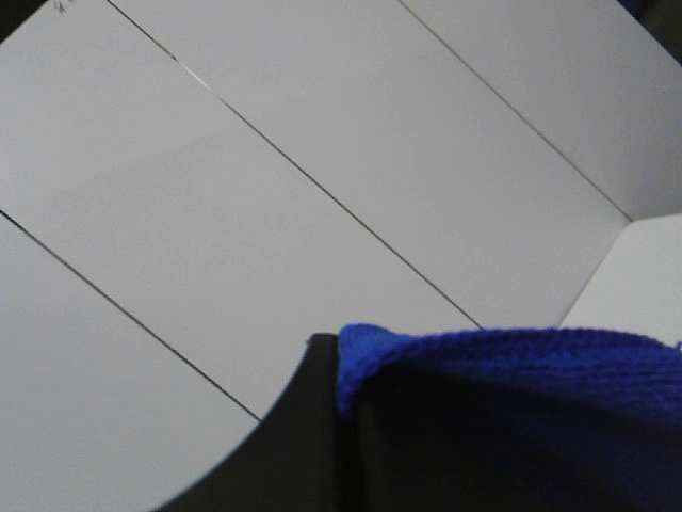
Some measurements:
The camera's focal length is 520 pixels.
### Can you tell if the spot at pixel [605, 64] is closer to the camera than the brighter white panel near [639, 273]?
no

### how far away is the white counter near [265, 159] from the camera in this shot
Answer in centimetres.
98.5 cm

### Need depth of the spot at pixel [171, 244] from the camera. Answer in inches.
37.0 in

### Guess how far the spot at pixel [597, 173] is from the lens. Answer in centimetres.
111.0 cm

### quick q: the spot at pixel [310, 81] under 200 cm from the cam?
yes

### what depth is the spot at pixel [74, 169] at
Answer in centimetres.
91.4 cm

